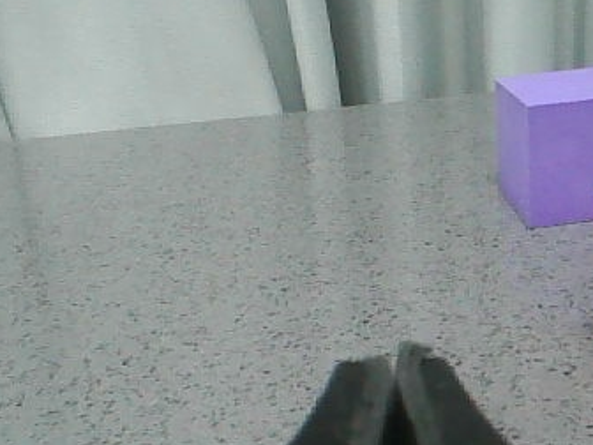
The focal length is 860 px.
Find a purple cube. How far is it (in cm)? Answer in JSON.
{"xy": [577, 126], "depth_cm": 39.0}
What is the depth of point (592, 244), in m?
0.383
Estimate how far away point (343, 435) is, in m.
0.090
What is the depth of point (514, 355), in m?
0.302
